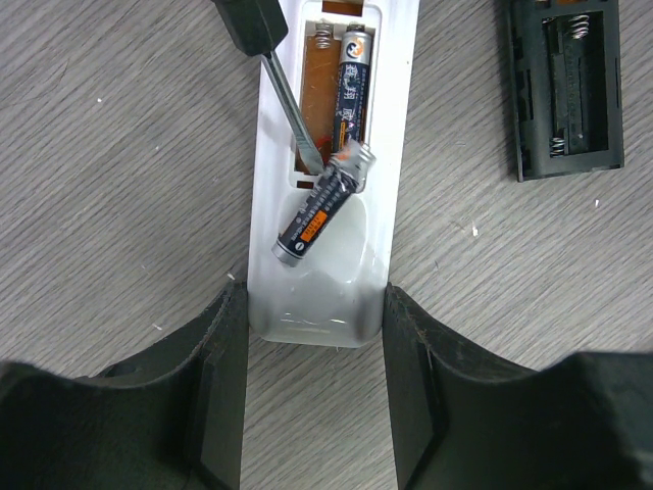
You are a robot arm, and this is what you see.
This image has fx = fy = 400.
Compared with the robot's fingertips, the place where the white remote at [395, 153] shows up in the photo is higher.
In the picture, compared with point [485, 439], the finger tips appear higher.
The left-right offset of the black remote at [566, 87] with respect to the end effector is 88 mm right.
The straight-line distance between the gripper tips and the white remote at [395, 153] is 58 mm.
